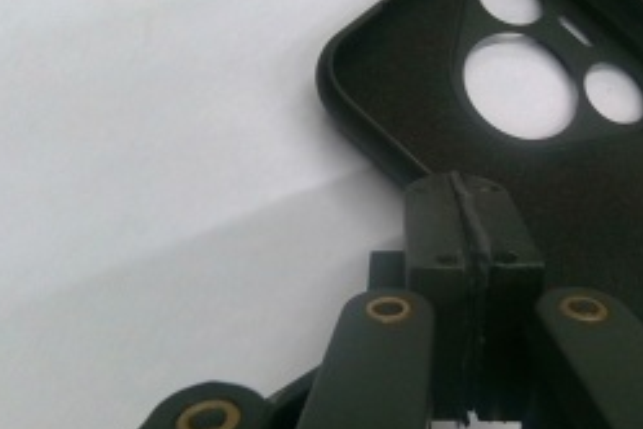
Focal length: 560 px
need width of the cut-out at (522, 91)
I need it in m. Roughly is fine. About 0.03m
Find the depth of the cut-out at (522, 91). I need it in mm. About 130mm
